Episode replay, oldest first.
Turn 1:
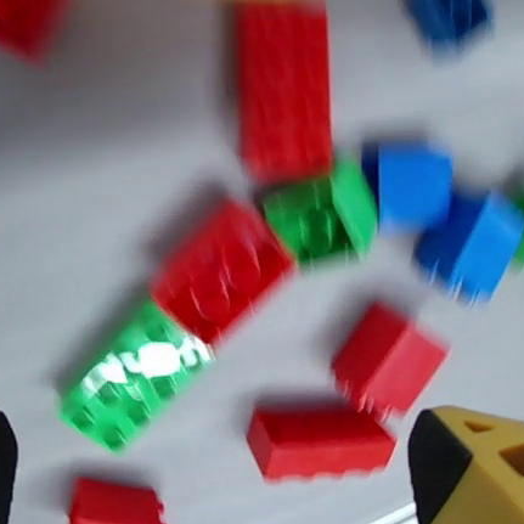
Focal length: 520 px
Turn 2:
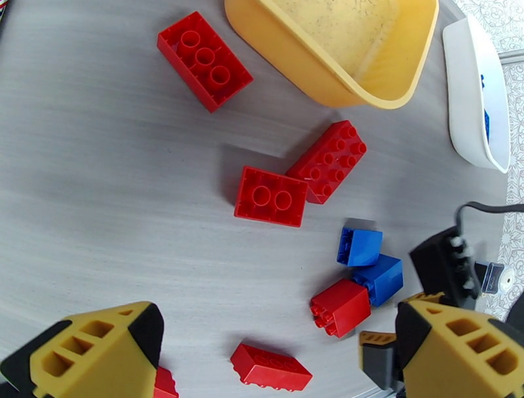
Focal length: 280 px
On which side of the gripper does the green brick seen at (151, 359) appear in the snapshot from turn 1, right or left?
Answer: left
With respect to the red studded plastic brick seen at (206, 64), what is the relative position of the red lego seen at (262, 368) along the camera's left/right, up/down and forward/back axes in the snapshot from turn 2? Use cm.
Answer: right by 3.6; down by 21.3; forward by 0.9
